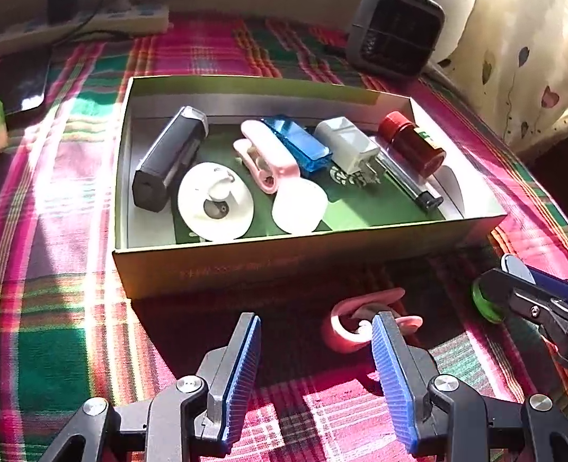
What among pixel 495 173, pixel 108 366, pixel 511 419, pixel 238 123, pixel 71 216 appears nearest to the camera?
pixel 511 419

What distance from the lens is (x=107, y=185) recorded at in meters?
0.171

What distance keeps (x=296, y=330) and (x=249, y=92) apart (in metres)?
0.172

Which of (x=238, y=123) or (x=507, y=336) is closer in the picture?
(x=507, y=336)

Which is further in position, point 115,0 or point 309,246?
point 115,0

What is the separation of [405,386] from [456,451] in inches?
1.03

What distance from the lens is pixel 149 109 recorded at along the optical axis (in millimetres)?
210

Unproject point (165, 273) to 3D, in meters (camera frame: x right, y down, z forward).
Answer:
(-0.049, 0.017, 0.126)

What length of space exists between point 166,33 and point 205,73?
140 millimetres

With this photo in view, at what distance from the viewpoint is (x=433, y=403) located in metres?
0.069

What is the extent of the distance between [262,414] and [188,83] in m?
0.207

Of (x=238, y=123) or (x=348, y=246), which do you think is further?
(x=238, y=123)

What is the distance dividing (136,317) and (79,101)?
0.196 metres

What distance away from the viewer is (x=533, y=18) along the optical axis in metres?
0.380

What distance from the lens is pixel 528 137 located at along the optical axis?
50.3cm

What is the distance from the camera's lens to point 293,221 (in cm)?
17.3

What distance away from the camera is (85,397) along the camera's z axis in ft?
0.335

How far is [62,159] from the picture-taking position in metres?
0.175

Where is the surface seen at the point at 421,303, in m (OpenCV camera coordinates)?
(0.078, 0.042, 0.171)

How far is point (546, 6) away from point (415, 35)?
365 millimetres

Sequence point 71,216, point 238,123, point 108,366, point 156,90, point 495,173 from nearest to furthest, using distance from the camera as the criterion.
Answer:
1. point 108,366
2. point 71,216
3. point 156,90
4. point 238,123
5. point 495,173

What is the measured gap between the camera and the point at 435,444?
0.058 metres

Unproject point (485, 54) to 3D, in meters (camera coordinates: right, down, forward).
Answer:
(0.399, -0.364, 0.499)
